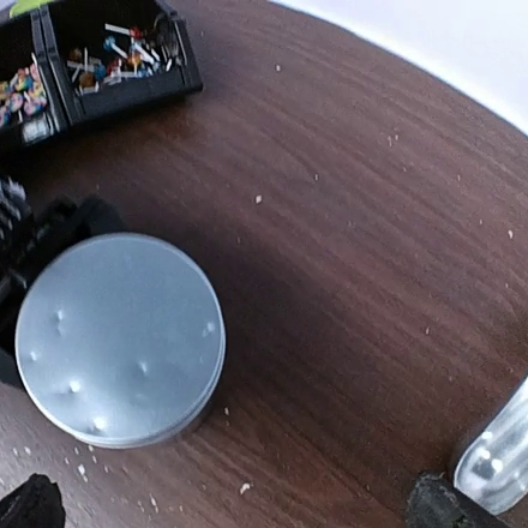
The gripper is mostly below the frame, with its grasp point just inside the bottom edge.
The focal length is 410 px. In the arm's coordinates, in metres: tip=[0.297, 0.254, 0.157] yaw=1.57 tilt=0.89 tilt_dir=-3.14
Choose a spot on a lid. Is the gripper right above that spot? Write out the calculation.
Lid: pixel (120, 335)
Spot straight below the gripper: (236, 489)
Gap right in the image: about -0.042 m
Gap up in the image: about 0.059 m
Image right, in the arm's axes = (cos(yaw), sin(yaw)) = (cos(1.57), sin(1.57)) = (0.001, 1.000)
Image up, in the arm's axes = (-sin(yaw), cos(yaw)) = (-1.000, 0.001)
Move = gap right * image right + gap up * image up = -0.042 * (0.001, 1.000) + 0.059 * (-1.000, 0.001) = (-0.059, -0.042) m
New position = tip + move = (0.297, 0.254) + (-0.059, -0.042) = (0.238, 0.212) m
Distance to move = sqrt((-0.059)^2 + (-0.042)^2) = 0.072 m
Lined up (within 0.02 m)? 0.072 >= 0.02, so no
